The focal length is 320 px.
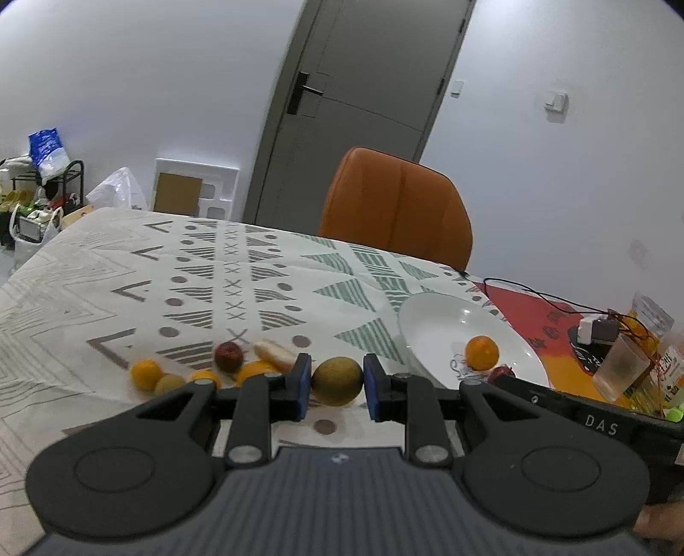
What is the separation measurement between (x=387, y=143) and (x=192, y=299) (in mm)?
1612

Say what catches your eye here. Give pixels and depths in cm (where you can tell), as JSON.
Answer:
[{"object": "green fruit", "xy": [169, 383]}, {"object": "dark red fruit", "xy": [229, 355], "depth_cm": 23.9}, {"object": "round green-brown fruit", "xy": [337, 381], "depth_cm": 12.8}, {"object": "orange chair", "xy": [396, 205], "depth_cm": 83.6}, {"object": "clear cup", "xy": [620, 368]}, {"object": "plate", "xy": [432, 325], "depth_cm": 38.0}]

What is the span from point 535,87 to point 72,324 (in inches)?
58.96

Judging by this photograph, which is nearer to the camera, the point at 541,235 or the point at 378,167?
the point at 378,167

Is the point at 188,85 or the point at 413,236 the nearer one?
the point at 413,236

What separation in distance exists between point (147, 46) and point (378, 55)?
47.62 inches

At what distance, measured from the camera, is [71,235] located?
1.039 ft

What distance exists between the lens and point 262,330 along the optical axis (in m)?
0.29

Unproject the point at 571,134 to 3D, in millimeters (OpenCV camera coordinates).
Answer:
(800, -520, 786)

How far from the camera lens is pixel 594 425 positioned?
108 millimetres

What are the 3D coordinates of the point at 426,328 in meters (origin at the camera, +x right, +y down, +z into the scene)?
(0.104, 0.052, 0.371)

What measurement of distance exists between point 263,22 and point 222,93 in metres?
0.43

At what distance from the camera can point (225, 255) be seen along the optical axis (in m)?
0.40

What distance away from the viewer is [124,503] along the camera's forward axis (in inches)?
1.47

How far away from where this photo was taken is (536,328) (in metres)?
0.53

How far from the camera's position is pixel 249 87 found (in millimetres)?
1308

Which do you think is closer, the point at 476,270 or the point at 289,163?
the point at 476,270

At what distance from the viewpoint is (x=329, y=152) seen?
62.85 inches
